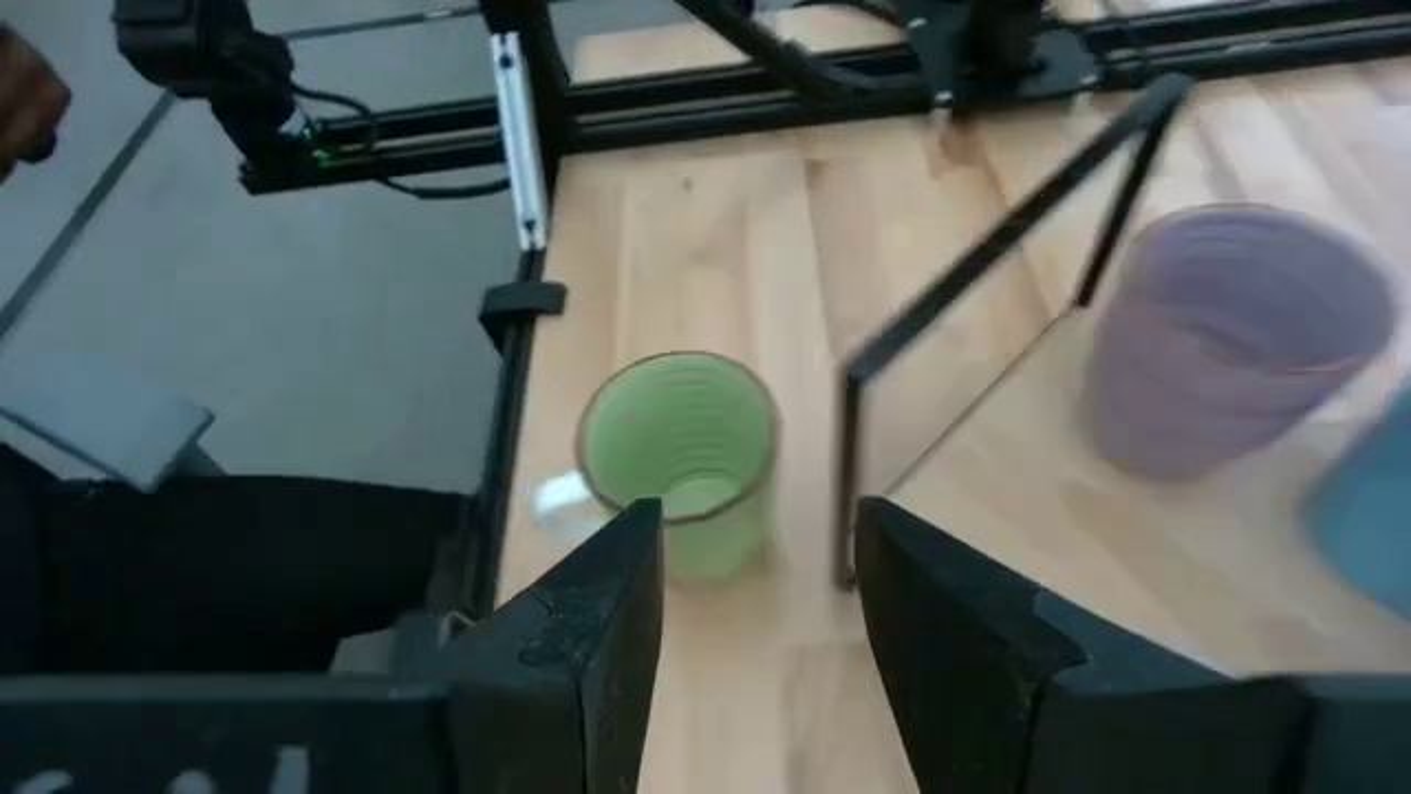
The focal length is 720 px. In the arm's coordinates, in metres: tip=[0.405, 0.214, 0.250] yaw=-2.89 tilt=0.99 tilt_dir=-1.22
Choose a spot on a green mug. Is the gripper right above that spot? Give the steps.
Green mug: pixel (677, 426)
Where the gripper would land: (810, 782)
Gap right in the image ≈ -0.050 m
Gap up in the image ≈ 0.146 m
Image right, in the arm's axes = (cos(yaw), sin(yaw)) = (cos(-2.89), sin(-2.89)) = (-0.969, -0.249)
Image up, in the arm's axes = (-sin(yaw), cos(yaw)) = (0.249, -0.969)
Move = gap right × image right + gap up × image up = -0.050 × (-0.969, -0.249) + 0.146 × (0.249, -0.969) = (0.085, -0.129) m
Goal = tip + move = (0.405, 0.214) + (0.085, -0.129) = (0.490, 0.085) m
Length of the move = √(0.085² + (-0.129)²) = 0.154 m
Lined up (within 0.02 m)? 0.154 ≥ 0.02, so no
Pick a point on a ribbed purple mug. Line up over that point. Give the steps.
Ribbed purple mug: pixel (1251, 309)
Where the gripper would land: (810, 782)
Gap right in the image ≈ 0.212 m
Gap up in the image ≈ 0.169 m
Image right, in the arm's axes = (cos(yaw), sin(yaw)) = (cos(-2.89), sin(-2.89)) = (-0.969, -0.249)
Image up, in the arm's axes = (-sin(yaw), cos(yaw)) = (0.249, -0.969)
Move = gap right × image right + gap up × image up = 0.212 × (-0.969, -0.249) + 0.169 × (0.249, -0.969) = (-0.163, -0.217) m
Goal = tip + move = (0.405, 0.214) + (-0.163, -0.217) = (0.242, -0.003) m
Length of the move = √((-0.163)² + (-0.217)²) = 0.271 m
Lined up before moving (within 0.02 m)? 0.271 ≥ 0.02, so no
